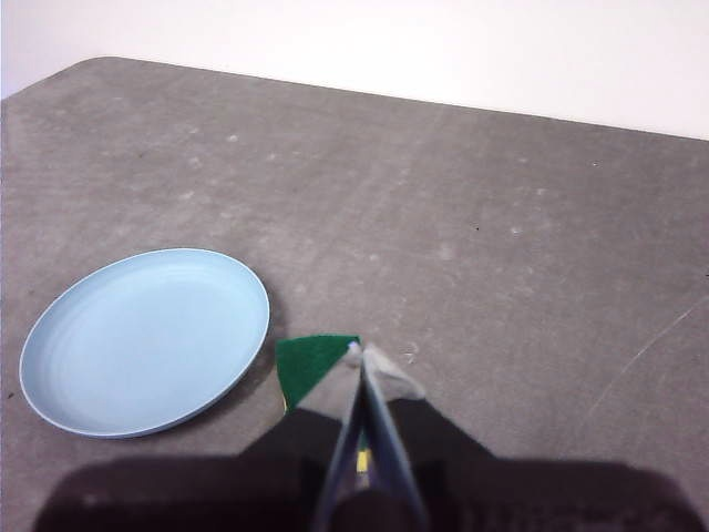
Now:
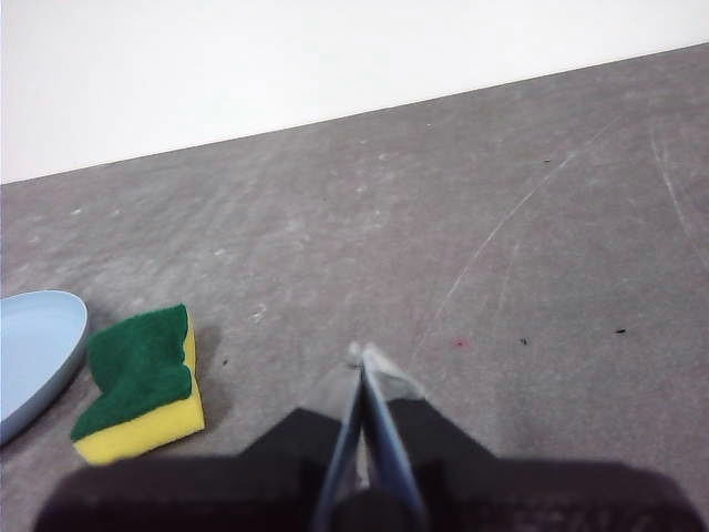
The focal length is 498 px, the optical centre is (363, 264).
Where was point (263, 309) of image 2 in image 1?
[415, 350]
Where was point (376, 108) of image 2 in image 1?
[540, 113]
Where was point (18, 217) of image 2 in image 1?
[173, 120]
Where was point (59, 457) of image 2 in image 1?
[243, 441]
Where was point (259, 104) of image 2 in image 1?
[425, 72]
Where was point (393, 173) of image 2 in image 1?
[551, 222]
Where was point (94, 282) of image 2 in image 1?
[258, 245]
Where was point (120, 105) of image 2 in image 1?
[288, 28]
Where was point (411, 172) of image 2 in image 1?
[569, 228]
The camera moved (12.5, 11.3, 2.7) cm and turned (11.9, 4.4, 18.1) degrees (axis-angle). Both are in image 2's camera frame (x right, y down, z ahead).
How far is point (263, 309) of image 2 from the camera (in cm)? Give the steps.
Same point in image 1: (415, 350)
Lens distortion: small
With the camera's turn undone = (415, 350) rotated by (-11.9, -4.4, -18.1) degrees = (421, 443)
Shift in x = 421 - 263 = 158 px
Pixels from centre = 421 - 363 = 58 px
Depth = (focal length · move right - pixels from centre · move ahead) / shift = (498 · 12.5 - 58 · 2.7) / 158 = (6225 - 156.6) / 158 = 6068.4 / 158 = 38.4 cm
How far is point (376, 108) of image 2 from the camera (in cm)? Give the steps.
Same point in image 1: (540, 113)
Lens distortion: small
With the camera's turn undone = (540, 113) rotated by (-11.9, -4.4, -18.1) degrees = (455, 183)
Shift in x = 455 - 376 = 79 px
Pixels from centre = 455 - 363 = 92 px
Depth = (focal length · move right - pixels from centre · move ahead) / shift = (498 · 12.5 - 92 · 2.7) / 79 = (6225 - 248.4) / 79 = 5976.6 / 79 = 75.7 cm
